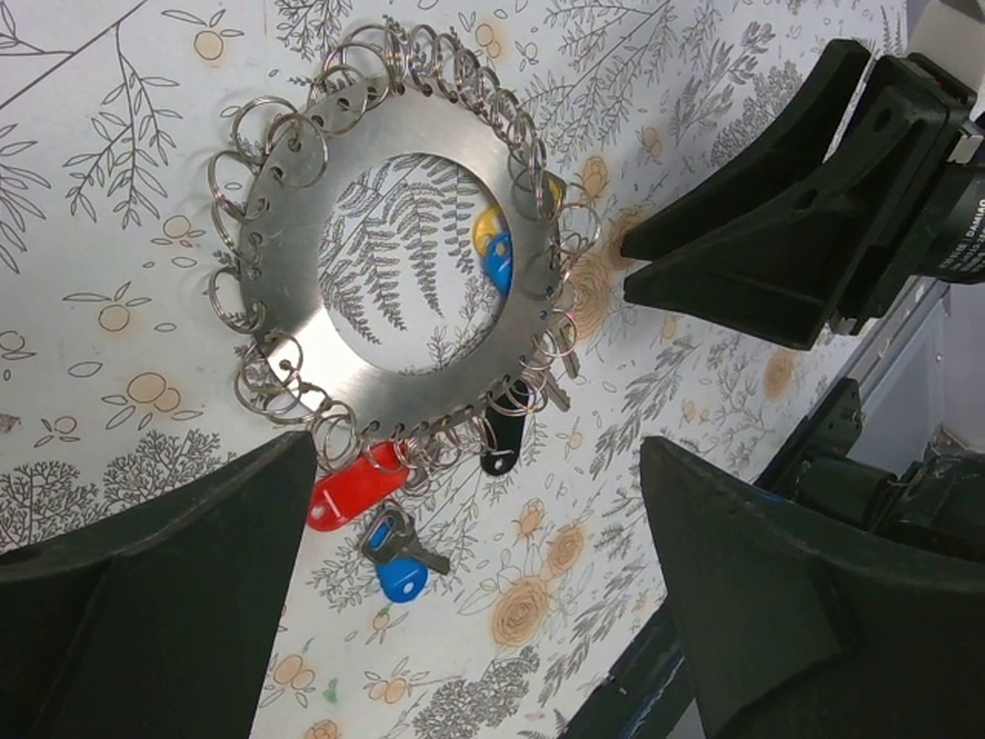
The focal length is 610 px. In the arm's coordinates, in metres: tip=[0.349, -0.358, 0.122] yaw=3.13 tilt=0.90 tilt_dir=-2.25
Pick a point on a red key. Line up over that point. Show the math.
Red key: pixel (347, 493)
Going straight down, the gripper lands at: (315, 378)
Offset right in the picture: about 0.011 m
Offset up in the picture: about -0.049 m
Picture right, in the arm's axes = (cos(yaw), sin(yaw)) = (cos(3.13), sin(3.13)) = (-1.000, 0.012)
Picture up, in the arm's axes = (-sin(yaw), cos(yaw)) = (-0.012, -1.000)
Move = offset right * picture right + offset up * picture up = 0.011 * (-1.000, 0.012) + (-0.049) * (-0.012, -1.000) = (-0.010, 0.049) m
New position = tip + move = (0.349, -0.358) + (-0.010, 0.049) = (0.339, -0.309) m
Distance to move = sqrt((-0.010)^2 + 0.049^2) = 0.050 m
Lined up already (within 0.02 m)? 0.050 >= 0.02, so no
